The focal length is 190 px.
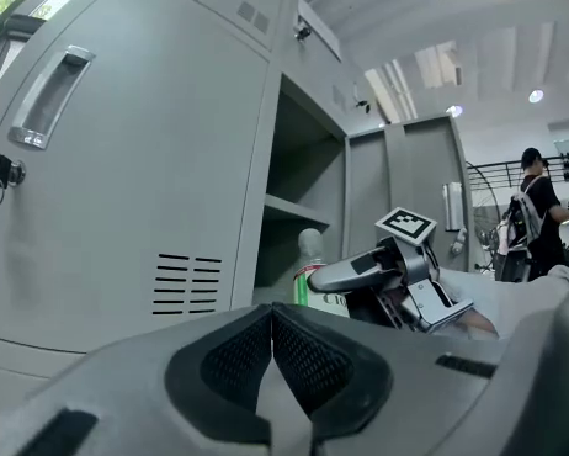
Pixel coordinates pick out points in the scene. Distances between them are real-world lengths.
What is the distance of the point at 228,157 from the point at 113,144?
0.12m

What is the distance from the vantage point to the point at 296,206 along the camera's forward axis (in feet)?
1.21

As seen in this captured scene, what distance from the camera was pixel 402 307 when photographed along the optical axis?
0.614 ft

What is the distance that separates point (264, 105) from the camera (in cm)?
23.6

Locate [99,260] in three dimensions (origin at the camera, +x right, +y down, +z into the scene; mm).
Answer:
(-148, 30, 108)

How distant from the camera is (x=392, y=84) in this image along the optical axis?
344.9cm

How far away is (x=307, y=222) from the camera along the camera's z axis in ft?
1.69

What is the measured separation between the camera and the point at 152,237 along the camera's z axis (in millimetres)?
142

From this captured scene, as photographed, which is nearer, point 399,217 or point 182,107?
point 182,107

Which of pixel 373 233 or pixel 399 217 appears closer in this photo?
pixel 399 217

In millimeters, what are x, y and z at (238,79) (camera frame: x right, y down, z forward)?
(-58, -201, 202)

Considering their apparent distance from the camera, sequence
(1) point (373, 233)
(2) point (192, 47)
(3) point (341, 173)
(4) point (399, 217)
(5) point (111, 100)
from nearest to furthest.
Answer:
(5) point (111, 100), (2) point (192, 47), (4) point (399, 217), (1) point (373, 233), (3) point (341, 173)

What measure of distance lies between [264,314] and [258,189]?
165 millimetres

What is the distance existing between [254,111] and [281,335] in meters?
0.26

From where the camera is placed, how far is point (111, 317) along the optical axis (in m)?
0.11

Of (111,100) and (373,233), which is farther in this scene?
(373,233)

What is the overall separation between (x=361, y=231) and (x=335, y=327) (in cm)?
35.8

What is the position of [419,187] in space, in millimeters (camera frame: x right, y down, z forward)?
(276, -76, 336)

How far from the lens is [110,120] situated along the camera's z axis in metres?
0.10

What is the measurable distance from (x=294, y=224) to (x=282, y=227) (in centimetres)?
4.9

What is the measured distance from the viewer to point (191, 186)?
0.17 metres

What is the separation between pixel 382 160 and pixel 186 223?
418 millimetres

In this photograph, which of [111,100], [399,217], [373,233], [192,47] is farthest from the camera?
[373,233]
